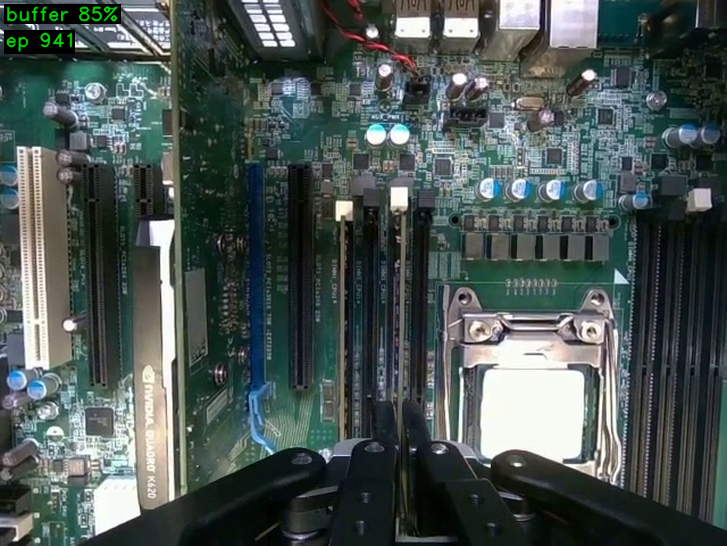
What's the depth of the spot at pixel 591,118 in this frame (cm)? 18
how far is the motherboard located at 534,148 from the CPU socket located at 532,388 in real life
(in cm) 10
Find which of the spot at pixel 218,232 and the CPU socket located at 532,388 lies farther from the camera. CPU socket located at 532,388
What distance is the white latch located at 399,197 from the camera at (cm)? 16
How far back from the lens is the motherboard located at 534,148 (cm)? 18
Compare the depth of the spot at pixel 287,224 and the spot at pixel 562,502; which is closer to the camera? spot at pixel 562,502
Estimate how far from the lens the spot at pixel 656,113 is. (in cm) 18
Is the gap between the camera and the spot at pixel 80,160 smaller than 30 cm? Yes
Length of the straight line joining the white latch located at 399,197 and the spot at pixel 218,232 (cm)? 7
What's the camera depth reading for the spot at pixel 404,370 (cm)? 19
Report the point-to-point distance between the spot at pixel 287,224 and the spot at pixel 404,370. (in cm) 8
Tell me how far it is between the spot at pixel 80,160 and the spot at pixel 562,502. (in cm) 20
